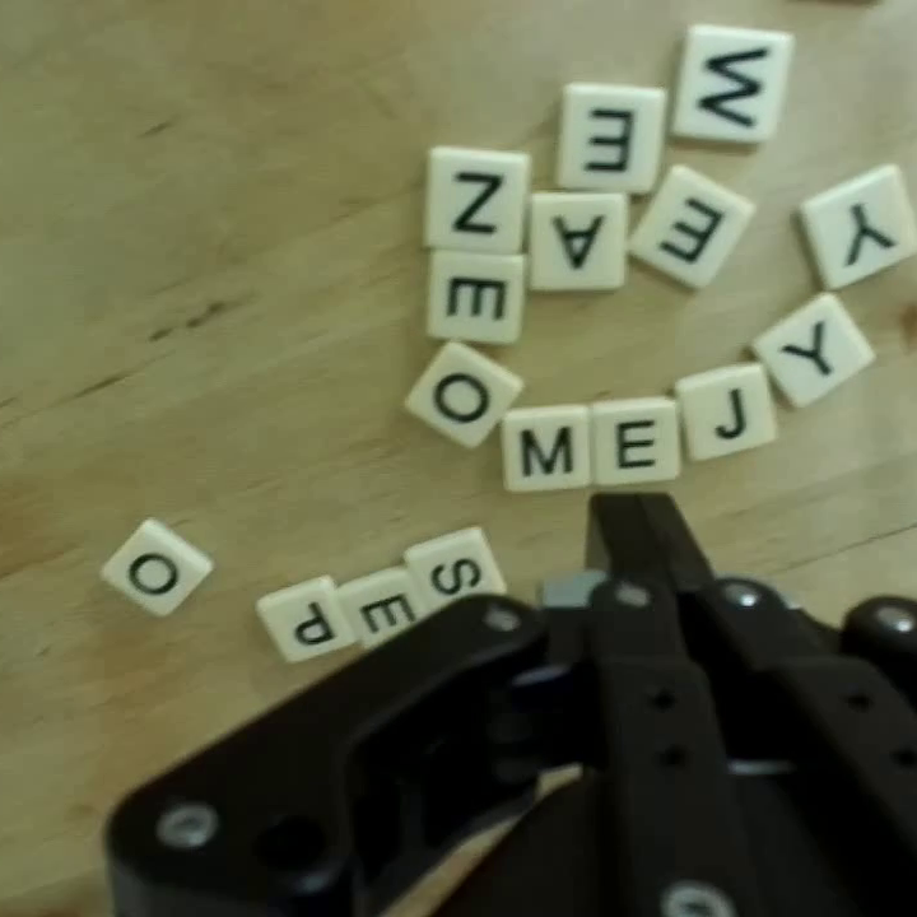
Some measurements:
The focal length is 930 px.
I'm curious how wide the white tile located at (697,218) is. In cm, please. Round it.
2 centimetres.

